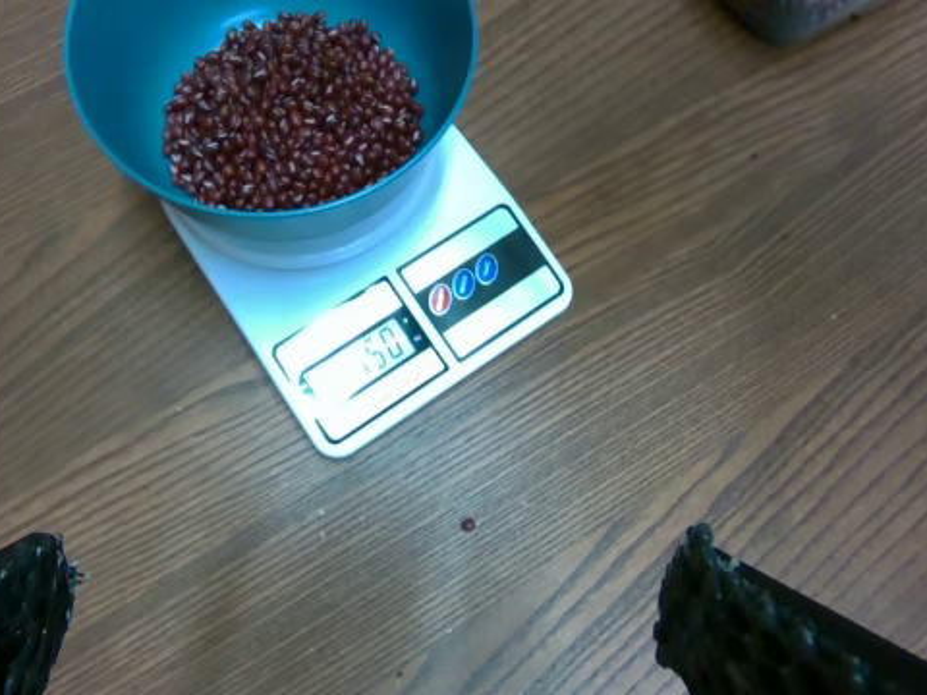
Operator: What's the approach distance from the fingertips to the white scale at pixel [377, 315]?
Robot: Still 21.3 cm.
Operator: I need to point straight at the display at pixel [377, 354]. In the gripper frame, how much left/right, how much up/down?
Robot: Move the gripper 0.1 cm right and 6.4 cm down.
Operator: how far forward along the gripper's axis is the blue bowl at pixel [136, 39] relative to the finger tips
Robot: That'd be 24.5 cm.
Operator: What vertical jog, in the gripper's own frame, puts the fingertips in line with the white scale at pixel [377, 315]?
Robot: The gripper should go 4.8 cm down.
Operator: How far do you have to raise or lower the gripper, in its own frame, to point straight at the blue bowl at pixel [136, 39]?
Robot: Go 7.4 cm up.
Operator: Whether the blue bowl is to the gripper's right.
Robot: no
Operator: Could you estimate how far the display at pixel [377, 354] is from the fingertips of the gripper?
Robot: I'd put it at 21.2 cm.
